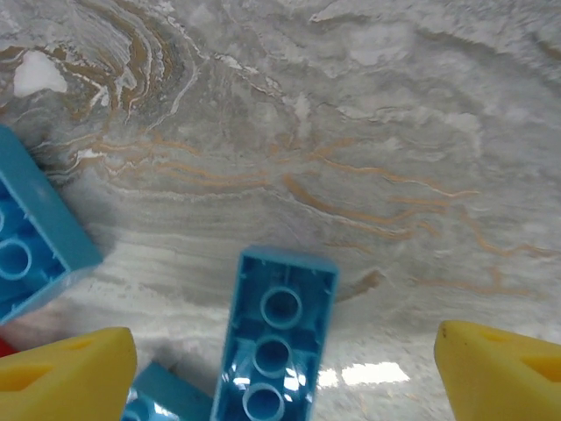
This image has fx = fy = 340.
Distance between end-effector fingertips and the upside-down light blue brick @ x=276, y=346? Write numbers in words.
Two centimetres.

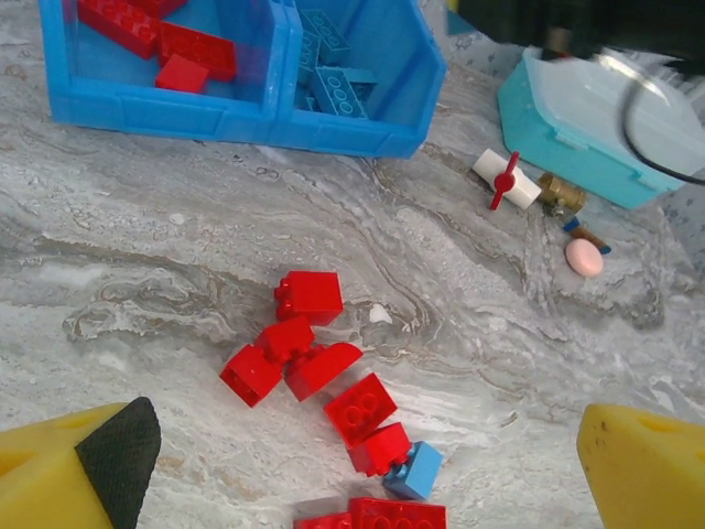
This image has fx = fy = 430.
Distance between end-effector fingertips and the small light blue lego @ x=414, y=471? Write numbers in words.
Twenty-two centimetres.

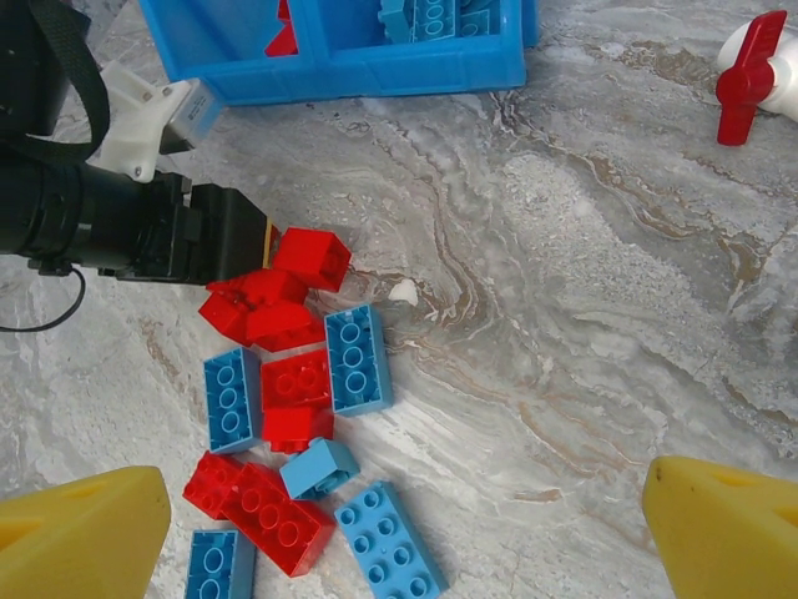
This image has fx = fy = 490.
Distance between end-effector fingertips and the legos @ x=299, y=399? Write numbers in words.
Twenty-two centimetres.

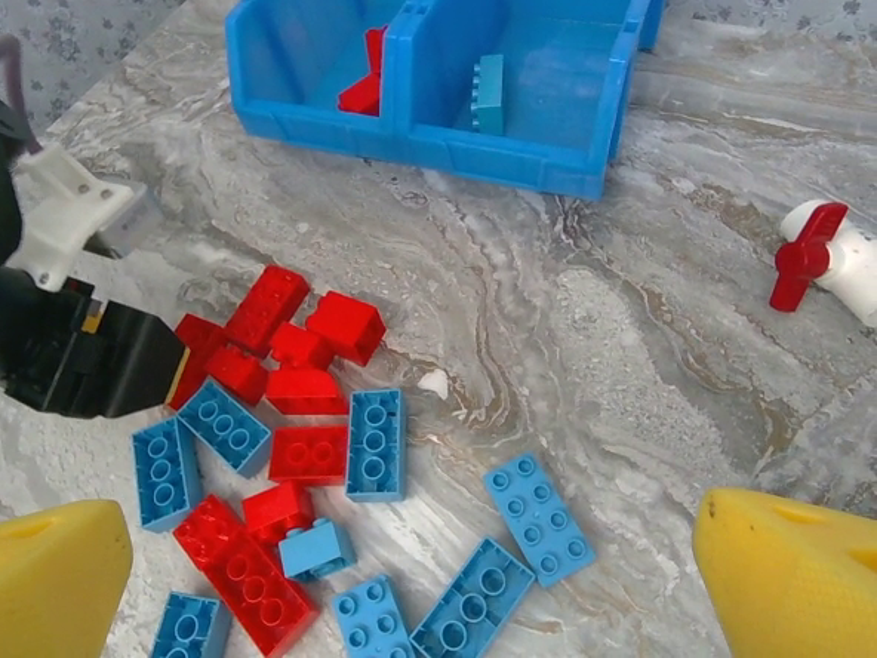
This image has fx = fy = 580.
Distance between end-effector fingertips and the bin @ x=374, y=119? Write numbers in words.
Thirty-nine centimetres.

